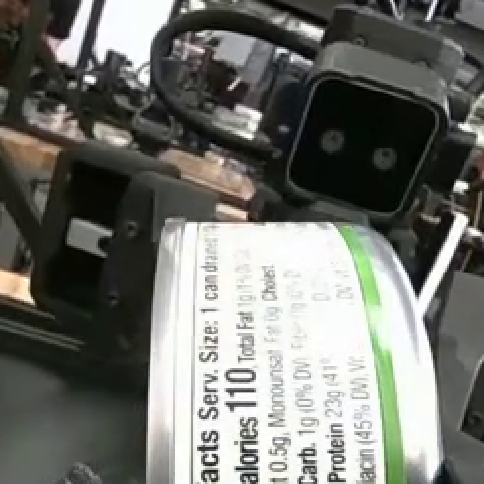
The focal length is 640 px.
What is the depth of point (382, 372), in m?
0.076
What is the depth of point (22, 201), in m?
0.518
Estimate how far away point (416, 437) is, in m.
0.073
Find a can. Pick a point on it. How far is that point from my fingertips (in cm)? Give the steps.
Where the fingertips would meet: at (286, 415), depth ≈ 10.9 cm
Can: at (292, 433), depth ≈ 7.2 cm
Forward = object depth − fingertip depth = 7.2 − 10.9 = -3.7 cm
Right of the fingertips ≈ -0.3 cm
Down from the fingertips ≈ -0.4 cm
Distance = √(forward² + right² + down²) = √((-3.7)² + (-0.3)² + (-0.4)²) = 3.7 cm
